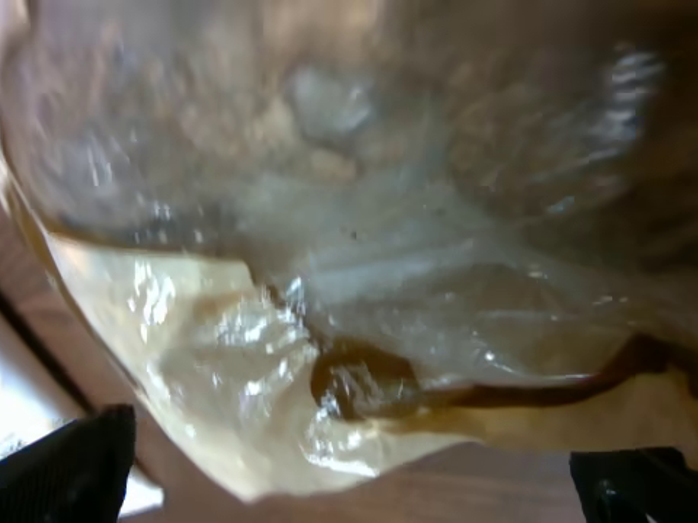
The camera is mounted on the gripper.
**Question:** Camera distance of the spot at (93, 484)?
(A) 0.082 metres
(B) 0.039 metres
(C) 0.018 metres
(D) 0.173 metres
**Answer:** (A) 0.082 metres

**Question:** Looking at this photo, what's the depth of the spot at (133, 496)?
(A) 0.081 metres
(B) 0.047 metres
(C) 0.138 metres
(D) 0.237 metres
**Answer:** (D) 0.237 metres

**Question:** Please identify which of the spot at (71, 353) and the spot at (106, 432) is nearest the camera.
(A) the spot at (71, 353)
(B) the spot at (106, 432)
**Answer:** (B) the spot at (106, 432)

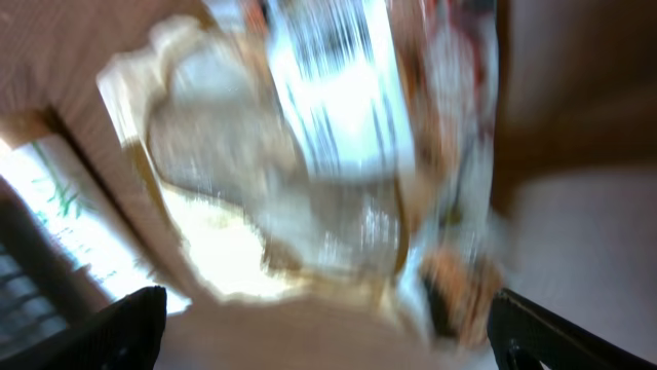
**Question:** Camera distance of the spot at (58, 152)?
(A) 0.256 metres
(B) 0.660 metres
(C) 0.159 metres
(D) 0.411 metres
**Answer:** (A) 0.256 metres

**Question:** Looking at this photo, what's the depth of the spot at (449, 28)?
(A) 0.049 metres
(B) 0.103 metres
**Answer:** (B) 0.103 metres

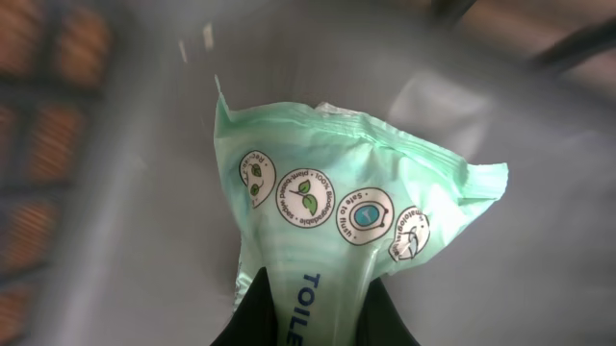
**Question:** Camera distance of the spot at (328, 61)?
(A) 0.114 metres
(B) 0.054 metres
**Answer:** (A) 0.114 metres

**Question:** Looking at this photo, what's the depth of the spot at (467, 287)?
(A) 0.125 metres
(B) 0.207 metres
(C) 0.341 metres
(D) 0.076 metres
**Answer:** (A) 0.125 metres

